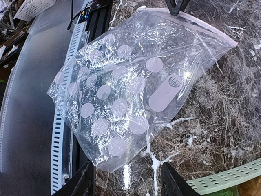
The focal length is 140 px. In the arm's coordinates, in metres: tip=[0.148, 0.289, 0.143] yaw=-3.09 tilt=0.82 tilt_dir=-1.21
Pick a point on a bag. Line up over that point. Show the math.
Bag: pixel (122, 94)
Going straight down, the gripper lands at: (153, 155)
Offset right in the picture ≈ -0.051 m
Offset up in the picture ≈ 0.110 m
Picture right, in the arm's axes = (cos(yaw), sin(yaw)) = (cos(-3.09), sin(-3.09)) = (-0.999, -0.052)
Picture up, in the arm's axes = (-sin(yaw), cos(yaw)) = (0.052, -0.999)
Move = offset right × picture right + offset up × picture up = -0.051 × (-0.999, -0.052) + 0.110 × (0.052, -0.999) = (0.057, -0.107) m
Goal = tip + move = (0.148, 0.289) + (0.057, -0.107) = (0.205, 0.182) m
Length of the move = √(0.057² + (-0.107)²) = 0.121 m
Lined up already (within 0.02 m)? 0.121 ≥ 0.02, so no
